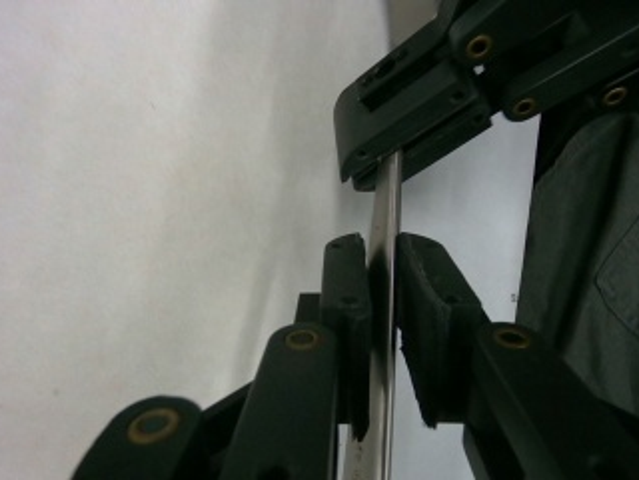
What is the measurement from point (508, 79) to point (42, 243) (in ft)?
0.427

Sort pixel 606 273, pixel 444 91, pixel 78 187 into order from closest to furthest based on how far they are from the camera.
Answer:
pixel 444 91
pixel 78 187
pixel 606 273

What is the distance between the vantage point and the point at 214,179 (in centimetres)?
13.5

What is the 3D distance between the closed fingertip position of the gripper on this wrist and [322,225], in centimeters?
3.6

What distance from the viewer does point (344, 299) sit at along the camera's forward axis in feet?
0.252

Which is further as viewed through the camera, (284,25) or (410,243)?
(284,25)

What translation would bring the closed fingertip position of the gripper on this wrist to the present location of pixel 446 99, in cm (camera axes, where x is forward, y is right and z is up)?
(-2.7, 0.9, 3.6)

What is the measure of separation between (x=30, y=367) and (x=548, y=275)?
0.749ft

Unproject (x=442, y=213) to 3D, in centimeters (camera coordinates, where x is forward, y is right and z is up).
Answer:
(15.3, 4.4, 1.0)

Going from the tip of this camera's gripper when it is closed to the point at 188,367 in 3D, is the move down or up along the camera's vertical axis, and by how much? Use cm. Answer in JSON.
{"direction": "down", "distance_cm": 3.0}

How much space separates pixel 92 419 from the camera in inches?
4.89

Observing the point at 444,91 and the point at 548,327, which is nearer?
the point at 444,91

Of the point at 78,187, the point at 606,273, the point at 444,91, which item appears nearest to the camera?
the point at 444,91

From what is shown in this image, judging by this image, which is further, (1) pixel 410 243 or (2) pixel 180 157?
(2) pixel 180 157

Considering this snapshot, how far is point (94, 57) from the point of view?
12.9 centimetres

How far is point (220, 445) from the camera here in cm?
6.3

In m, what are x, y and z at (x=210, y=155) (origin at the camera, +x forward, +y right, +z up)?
(0.136, -0.033, 0.026)

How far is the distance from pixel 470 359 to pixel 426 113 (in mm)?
49

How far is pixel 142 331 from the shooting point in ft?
0.421

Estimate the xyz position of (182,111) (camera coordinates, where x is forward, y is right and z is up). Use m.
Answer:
(0.134, -0.041, 0.039)

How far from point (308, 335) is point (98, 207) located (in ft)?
0.287

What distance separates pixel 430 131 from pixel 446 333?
0.149 ft

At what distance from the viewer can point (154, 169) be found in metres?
0.132

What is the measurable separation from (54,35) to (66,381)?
0.320 ft

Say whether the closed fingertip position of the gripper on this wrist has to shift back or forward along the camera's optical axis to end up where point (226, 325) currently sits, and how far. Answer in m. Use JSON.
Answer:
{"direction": "forward", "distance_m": 0.021}

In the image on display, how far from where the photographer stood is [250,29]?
0.462 feet

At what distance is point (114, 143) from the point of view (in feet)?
0.425
